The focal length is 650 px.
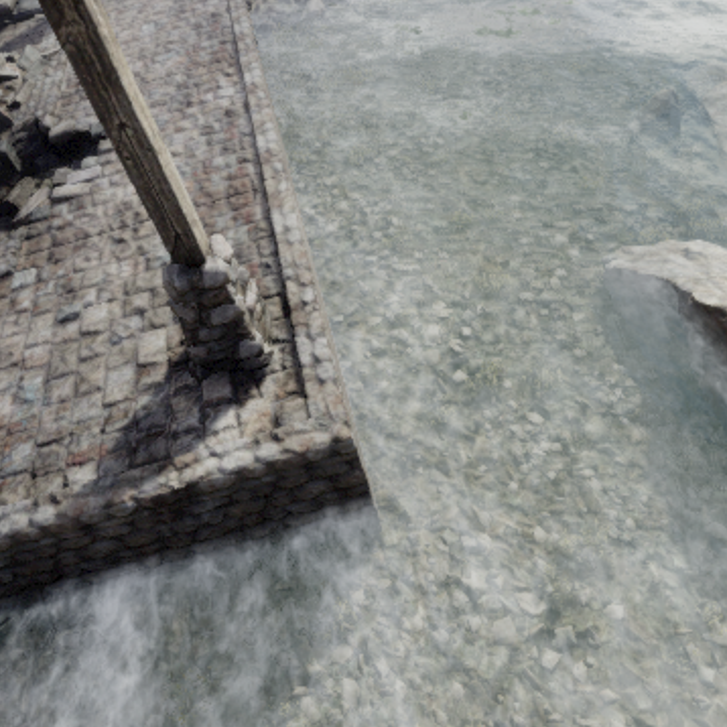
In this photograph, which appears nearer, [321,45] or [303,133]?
[303,133]

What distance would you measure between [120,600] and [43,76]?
963cm

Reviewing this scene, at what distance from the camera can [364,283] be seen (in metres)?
9.12

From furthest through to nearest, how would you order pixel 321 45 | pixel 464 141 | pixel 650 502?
pixel 321 45, pixel 464 141, pixel 650 502

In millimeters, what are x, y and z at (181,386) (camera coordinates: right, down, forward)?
(-1797, 194, 6392)

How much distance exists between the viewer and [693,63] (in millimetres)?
11525

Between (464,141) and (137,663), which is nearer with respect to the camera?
(137,663)

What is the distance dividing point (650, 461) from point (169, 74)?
9425mm

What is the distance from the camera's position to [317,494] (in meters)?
6.22

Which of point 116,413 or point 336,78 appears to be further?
point 336,78

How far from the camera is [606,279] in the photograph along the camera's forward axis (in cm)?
852

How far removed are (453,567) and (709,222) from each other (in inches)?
239

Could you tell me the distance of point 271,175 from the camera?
8086mm

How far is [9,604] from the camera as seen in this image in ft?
21.4

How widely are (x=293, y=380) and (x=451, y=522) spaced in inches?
89.2

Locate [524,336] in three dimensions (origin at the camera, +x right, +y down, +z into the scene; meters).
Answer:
(2.02, -0.41, 8.39)

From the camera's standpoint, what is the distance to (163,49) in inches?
443

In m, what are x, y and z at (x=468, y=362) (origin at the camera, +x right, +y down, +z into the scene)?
(1.26, -0.07, 8.14)

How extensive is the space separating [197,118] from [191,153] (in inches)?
37.1

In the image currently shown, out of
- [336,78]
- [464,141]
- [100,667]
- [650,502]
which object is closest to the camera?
[100,667]

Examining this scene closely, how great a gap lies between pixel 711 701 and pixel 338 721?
3.08 meters

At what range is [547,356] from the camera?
818 centimetres

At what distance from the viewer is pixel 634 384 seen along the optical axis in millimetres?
7838
